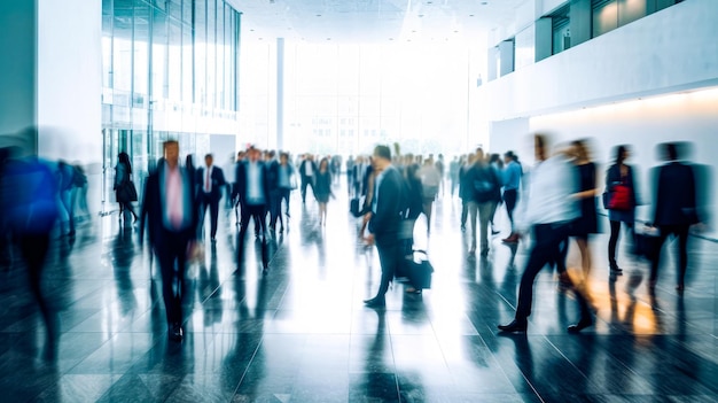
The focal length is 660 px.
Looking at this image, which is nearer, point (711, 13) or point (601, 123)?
point (711, 13)

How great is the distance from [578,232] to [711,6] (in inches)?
316

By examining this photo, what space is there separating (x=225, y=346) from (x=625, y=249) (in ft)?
28.0

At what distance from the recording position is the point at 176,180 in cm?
618

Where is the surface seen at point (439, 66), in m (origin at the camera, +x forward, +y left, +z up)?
(38.44, -4.70, 7.87)

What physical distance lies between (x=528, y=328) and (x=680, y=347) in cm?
134

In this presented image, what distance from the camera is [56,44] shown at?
13805 millimetres

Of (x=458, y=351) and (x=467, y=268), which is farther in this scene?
(x=467, y=268)

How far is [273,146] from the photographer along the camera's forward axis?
35.1 m

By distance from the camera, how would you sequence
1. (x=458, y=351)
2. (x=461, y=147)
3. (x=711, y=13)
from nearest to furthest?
1. (x=458, y=351)
2. (x=711, y=13)
3. (x=461, y=147)

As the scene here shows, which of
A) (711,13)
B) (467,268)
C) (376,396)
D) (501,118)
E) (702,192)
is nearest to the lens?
(376,396)

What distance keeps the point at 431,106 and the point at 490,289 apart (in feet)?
104

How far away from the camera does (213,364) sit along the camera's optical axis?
5.33 m

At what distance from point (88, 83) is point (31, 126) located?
9.14 ft

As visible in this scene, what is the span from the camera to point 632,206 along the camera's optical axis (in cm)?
922

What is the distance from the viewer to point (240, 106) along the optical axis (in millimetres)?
30312

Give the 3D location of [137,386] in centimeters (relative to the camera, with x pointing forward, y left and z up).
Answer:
(481, 161, -134)

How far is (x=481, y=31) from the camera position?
99.0 ft

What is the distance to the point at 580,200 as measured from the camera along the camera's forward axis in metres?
6.35

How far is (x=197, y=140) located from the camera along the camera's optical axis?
25.5 metres

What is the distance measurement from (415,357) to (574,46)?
1671cm

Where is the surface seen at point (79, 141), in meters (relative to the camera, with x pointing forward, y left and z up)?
(14.95, 6.32, 1.35)
